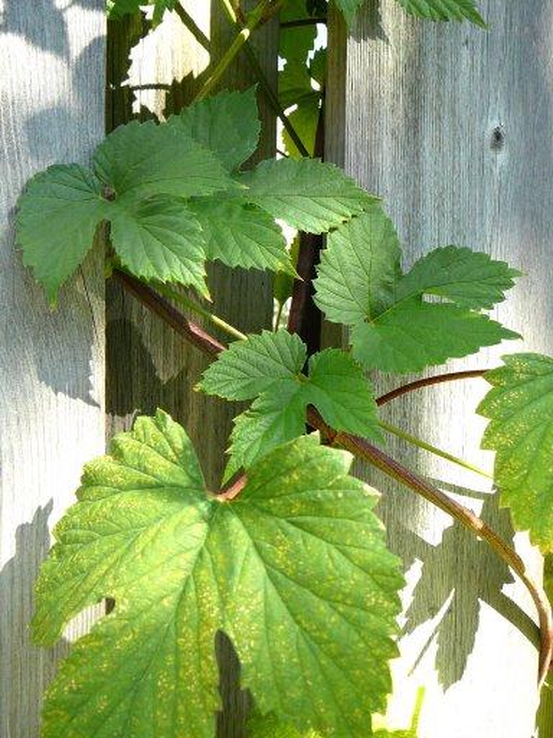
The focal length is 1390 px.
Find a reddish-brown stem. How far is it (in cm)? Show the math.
Location: (429, 384)
Edge pixels: (376, 398), (488, 369)
Span in the image = sqrt((488 - 376)^2 + (398 - 369)^2) = 116 px
Actual span ≈ 6.4 cm
Distance from the camera = focal length * actual span / span in the image = 1390 * 6.4 / 116 = 76.7 cm
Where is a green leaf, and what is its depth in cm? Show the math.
Location: (402, 301)
Edge pixels: (318, 270), (519, 336)
Span in the image = sqrt((519 - 318)^2 + (336 - 270)^2) = 212 px
Actual span ≈ 11.3 cm
Distance from the camera = focal length * actual span / span in the image = 1390 * 11.3 / 212 = 74.1 cm
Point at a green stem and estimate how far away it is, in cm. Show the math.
Location: (432, 448)
Edge pixels: (380, 423), (493, 477)
Span in the image = sqrt((493 - 380)^2 + (477 - 423)^2) = 125 px
Actual span ≈ 6.8 cm
Distance from the camera = focal length * actual span / span in the image = 1390 * 6.8 / 125 = 75.6 cm
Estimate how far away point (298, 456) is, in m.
0.654
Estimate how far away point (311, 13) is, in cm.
81.4
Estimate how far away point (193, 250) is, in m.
0.661
